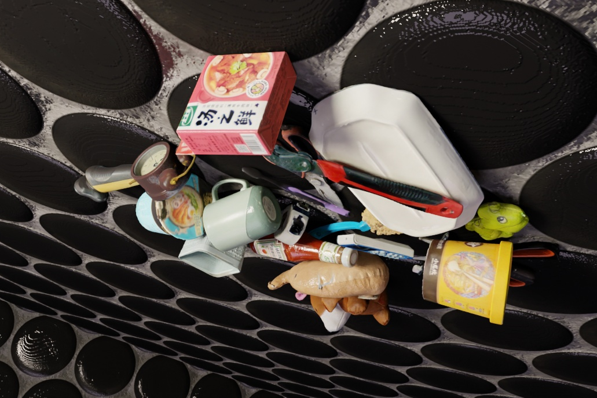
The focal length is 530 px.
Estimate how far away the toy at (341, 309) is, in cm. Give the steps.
Edge pixels: (317, 314), (388, 309)
True span parallel to the image plane: about 14.8 cm
Apparent span = sqrt((388 - 317)^2 + (314 - 309)^2) = 71 px
Distance from the camera = focal length * true span / apparent span = 530 * 14.8 / 71 = 110.5 cm
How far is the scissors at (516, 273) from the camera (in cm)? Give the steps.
Edge pixels: (420, 239), (555, 247)
True span parallel to the image plane: about 21.6 cm
Apparent span = sqrt((555 - 420)^2 + (247 - 239)^2) = 135 px
Distance from the camera = focal length * true span / apparent span = 530 * 21.6 / 135 = 84.8 cm
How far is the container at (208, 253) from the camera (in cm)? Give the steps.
Edge pixels: (181, 248), (242, 264)
True span parallel to the image plane: about 11.2 cm
Apparent span = sqrt((242 - 181)^2 + (264 - 248)^2) = 63 px
Distance from the camera = focal length * true span / apparent span = 530 * 11.2 / 63 = 94.2 cm
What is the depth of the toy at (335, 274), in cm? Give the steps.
Edge pixels: (270, 281), (388, 281)
True span parallel to the image plane: about 21.2 cm
Apparent span = 388 - 270 = 118 px
Distance from the camera = focal length * true span / apparent span = 530 * 21.2 / 118 = 95.2 cm
